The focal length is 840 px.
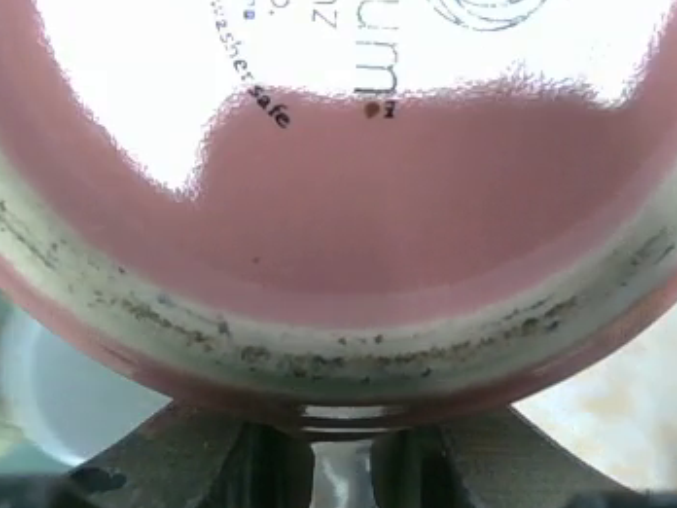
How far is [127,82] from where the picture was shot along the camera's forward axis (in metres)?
0.083

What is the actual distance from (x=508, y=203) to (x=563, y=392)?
25.7 centimetres

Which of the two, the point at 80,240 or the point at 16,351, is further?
the point at 16,351

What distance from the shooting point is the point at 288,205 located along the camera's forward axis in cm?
8.4

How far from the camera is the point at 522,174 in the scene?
3.29 inches

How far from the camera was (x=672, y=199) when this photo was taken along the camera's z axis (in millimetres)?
85

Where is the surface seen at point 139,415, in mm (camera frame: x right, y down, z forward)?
(-65, 52, 280)

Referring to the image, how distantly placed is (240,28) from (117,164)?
18mm

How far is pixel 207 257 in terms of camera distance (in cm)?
8.5

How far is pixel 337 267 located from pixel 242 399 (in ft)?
0.057

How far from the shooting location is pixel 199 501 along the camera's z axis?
0.220ft

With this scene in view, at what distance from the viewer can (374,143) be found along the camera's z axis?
0.083 meters

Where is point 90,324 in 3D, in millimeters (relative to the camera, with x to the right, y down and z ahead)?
(-25, 7, 87)

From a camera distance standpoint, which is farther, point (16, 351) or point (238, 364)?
point (16, 351)

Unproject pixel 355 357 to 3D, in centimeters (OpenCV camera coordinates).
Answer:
(0.2, 1.0, 8.6)

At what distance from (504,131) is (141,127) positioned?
3.6 centimetres

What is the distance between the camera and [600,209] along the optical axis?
3.33 inches

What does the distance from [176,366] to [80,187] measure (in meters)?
0.020

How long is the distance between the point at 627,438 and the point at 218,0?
0.279 m

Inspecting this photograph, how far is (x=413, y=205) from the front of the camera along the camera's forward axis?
3.29 inches
